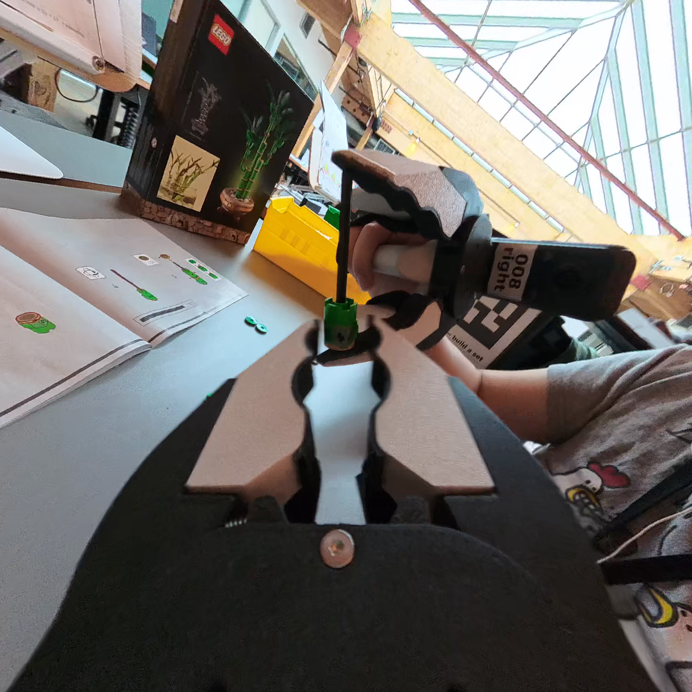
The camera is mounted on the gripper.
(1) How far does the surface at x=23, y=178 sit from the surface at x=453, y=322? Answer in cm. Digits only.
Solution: 47.9
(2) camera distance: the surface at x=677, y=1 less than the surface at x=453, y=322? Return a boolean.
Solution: False
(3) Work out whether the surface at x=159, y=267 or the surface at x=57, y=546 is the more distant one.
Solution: surface at x=159, y=267
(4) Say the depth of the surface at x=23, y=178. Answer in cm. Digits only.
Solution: 32.0
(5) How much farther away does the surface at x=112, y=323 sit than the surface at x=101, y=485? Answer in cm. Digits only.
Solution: 7.6
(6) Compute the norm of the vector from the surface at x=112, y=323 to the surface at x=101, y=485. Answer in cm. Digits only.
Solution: 13.3
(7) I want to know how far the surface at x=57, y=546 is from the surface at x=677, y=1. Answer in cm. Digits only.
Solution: 750.4
